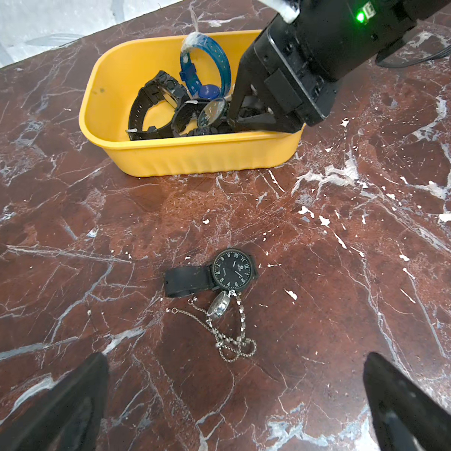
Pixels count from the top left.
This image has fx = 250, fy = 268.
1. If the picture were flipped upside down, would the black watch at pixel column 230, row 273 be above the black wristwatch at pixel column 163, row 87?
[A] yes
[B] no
A
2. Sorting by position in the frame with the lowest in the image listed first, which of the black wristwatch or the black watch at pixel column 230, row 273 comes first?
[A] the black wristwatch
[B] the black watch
B
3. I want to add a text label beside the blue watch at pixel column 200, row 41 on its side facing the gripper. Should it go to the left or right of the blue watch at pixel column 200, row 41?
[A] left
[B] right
B
